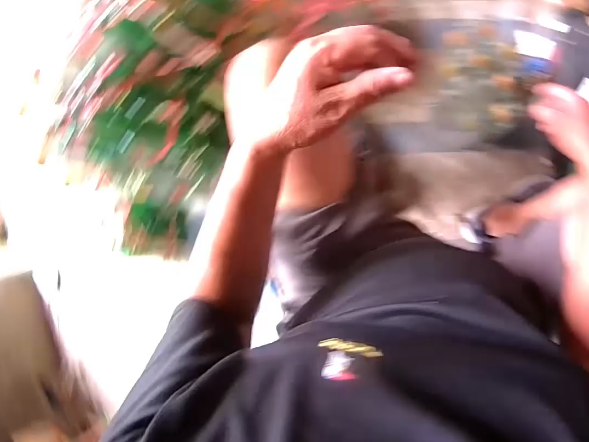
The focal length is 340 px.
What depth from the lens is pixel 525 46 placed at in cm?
64.1

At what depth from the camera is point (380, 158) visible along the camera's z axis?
818mm

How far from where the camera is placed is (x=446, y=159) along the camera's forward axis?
0.773m

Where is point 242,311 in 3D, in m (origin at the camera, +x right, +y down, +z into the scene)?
(-0.062, 0.103, 0.372)

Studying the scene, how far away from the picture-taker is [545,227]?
0.402 metres

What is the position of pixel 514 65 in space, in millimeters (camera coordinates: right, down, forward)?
(456, -322, 541)

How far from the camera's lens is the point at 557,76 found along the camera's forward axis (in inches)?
24.25

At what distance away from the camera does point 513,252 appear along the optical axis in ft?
1.406

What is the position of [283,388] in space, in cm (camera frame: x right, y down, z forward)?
(-1.2, 10.7, 19.9)

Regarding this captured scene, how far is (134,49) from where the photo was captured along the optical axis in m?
0.587

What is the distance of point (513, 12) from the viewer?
0.642 m

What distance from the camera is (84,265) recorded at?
2.891 ft
